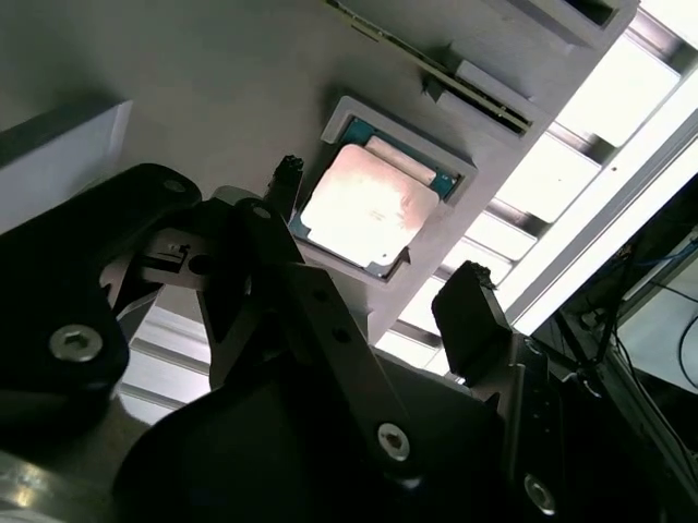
the cpu at 354,208 camera distance (centimetres): 16.5
the spot at 540,423 depth estimate (centimetres): 8.4
camera-nearest of the spot at 623,313 and the spot at 83,351: spot at 83,351
farther item, the spot at 135,342 vs the spot at 309,117: spot at 135,342
the spot at 388,213 depth value (centimetres): 16.6
